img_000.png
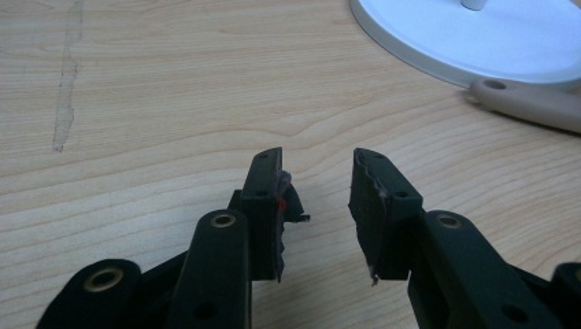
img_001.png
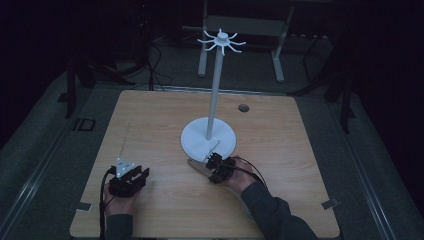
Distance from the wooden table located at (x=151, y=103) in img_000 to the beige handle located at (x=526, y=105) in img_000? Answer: 23.0 centimetres
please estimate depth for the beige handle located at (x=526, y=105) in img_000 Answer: 18.3 centimetres
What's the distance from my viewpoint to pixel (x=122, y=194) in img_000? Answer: 14.2 centimetres
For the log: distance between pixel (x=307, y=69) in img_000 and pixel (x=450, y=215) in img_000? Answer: 15.6 centimetres
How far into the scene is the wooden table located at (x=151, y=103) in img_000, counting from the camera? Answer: 17.7 centimetres
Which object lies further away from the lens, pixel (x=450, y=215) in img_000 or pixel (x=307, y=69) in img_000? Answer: pixel (x=307, y=69) in img_000
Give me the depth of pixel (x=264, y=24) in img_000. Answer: 23.2 centimetres
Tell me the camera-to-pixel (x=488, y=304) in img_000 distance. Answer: 4.9 centimetres
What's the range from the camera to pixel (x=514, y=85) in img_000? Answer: 19.0 centimetres
